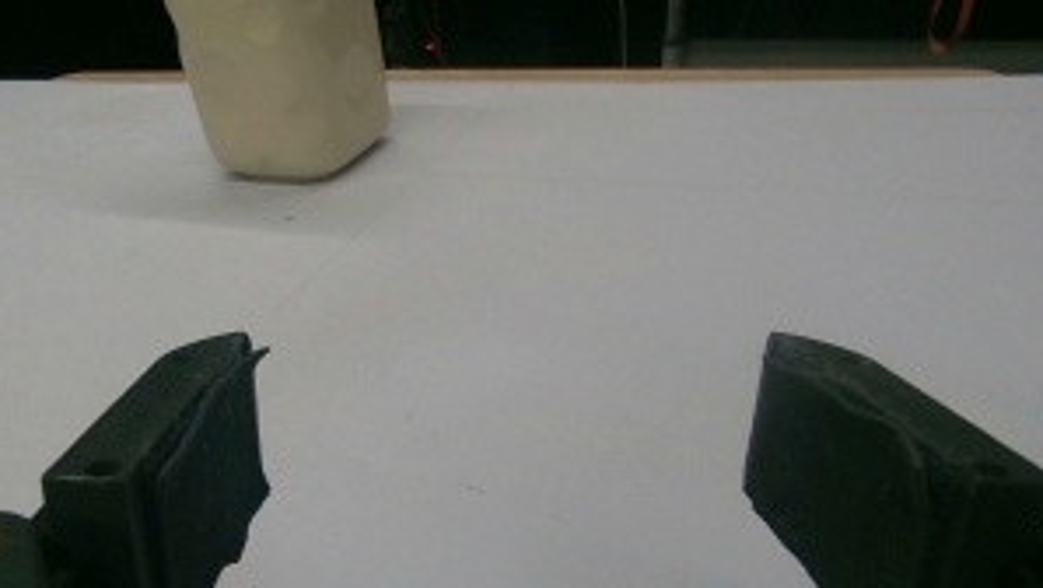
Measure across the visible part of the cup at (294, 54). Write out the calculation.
Real span ≈ 9.6 cm
Endpoints: (186, 73), (379, 41)
Span in the image = √((379 - 186)² + (73 - 41)²) = 196 px
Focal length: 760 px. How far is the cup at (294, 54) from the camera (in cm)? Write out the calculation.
Depth = focal length × real span / span in the image = 760 × 9.6 / 196 = 37.2 cm
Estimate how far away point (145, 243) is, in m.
0.353
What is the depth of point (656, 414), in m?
0.214
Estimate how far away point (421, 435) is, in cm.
21.8
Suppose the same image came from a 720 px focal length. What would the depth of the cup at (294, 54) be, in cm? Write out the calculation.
Depth = focal length × real span / span in the image = 720 × 9.6 / 196 = 35.3 cm
